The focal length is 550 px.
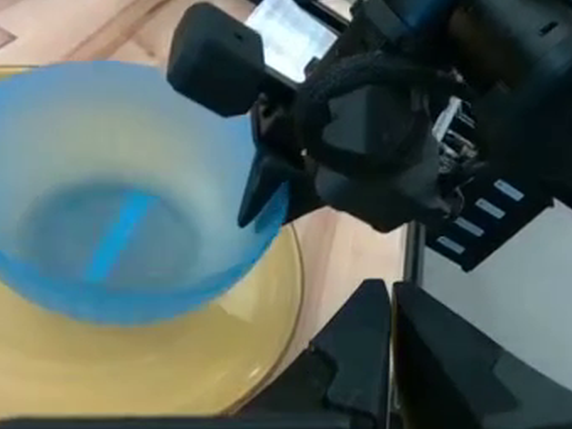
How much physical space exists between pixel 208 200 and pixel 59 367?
0.14m

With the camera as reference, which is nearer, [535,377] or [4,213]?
[535,377]

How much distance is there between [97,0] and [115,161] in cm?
24.1

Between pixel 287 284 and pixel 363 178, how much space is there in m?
0.16

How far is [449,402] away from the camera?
2.56 inches

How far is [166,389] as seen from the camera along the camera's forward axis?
0.32 metres

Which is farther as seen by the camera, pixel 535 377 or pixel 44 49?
pixel 44 49

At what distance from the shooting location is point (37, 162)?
353 mm

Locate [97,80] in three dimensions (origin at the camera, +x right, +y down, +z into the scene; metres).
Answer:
(-0.117, -0.084, 0.354)

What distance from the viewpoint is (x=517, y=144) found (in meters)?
0.20

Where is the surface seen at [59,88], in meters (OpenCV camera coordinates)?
(-0.134, -0.076, 0.342)

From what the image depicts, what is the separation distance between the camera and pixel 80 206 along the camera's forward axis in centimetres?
37.5

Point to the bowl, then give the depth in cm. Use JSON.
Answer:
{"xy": [91, 211], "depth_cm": 37.7}

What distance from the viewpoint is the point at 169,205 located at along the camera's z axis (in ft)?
1.29

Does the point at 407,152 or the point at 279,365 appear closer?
the point at 407,152

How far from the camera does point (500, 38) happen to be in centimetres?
19.0

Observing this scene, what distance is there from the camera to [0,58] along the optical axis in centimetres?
43.9

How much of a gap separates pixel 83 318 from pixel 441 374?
0.795 ft
